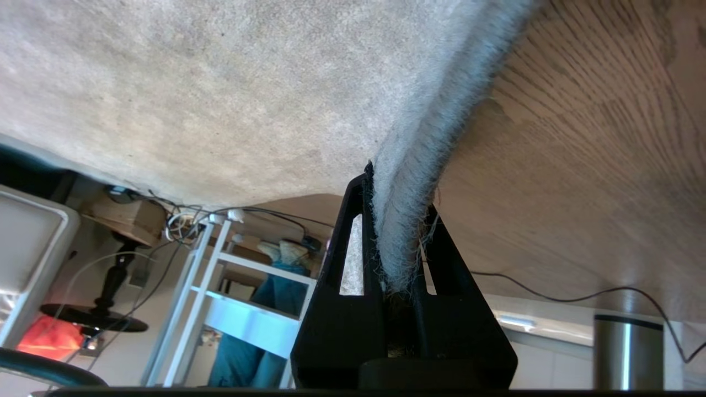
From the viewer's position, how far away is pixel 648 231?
51.9cm

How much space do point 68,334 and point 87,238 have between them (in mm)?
444

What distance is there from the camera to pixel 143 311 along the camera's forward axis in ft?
6.429

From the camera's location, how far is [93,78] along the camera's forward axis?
0.499 metres

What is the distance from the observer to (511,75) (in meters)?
0.307

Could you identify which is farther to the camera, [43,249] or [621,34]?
[43,249]

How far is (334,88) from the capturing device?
0.375 meters

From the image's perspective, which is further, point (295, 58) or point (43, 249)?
point (43, 249)

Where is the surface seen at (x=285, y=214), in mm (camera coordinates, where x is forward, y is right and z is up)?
(1052, -202, -34)

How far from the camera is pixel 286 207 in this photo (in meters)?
0.953

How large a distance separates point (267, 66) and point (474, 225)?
0.500m

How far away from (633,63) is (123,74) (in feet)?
1.820

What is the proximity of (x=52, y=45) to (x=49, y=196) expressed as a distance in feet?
3.504

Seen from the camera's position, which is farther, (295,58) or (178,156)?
(178,156)

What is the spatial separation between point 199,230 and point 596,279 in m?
1.393

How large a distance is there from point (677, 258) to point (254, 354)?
4.785 ft

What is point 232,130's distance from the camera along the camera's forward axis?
1.811 feet

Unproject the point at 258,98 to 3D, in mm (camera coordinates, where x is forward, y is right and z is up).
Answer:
(437, -117, 127)

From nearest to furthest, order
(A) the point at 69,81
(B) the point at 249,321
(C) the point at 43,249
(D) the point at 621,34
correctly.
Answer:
(D) the point at 621,34 < (A) the point at 69,81 < (C) the point at 43,249 < (B) the point at 249,321

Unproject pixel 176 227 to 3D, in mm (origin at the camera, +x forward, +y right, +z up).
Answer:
(1422, -713, -100)

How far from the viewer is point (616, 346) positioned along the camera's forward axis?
3.804 feet

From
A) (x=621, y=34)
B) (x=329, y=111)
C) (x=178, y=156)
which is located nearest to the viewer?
(x=621, y=34)

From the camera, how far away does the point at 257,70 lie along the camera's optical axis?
37.9 cm
